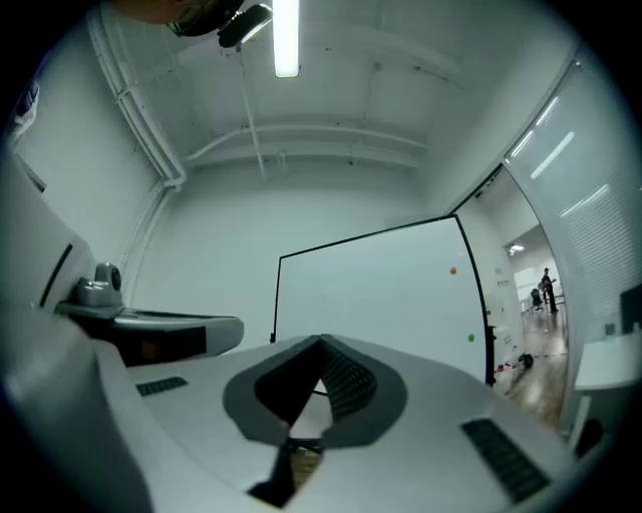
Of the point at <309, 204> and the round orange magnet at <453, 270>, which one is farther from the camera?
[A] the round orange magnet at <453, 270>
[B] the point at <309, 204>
B
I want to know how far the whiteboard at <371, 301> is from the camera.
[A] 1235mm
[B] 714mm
B
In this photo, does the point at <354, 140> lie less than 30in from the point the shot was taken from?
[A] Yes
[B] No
B
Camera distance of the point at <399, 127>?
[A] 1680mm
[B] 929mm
A
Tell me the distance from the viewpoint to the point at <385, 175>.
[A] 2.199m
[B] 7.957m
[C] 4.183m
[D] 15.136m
A
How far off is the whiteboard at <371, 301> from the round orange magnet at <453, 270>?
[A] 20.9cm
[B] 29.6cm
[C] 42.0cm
C
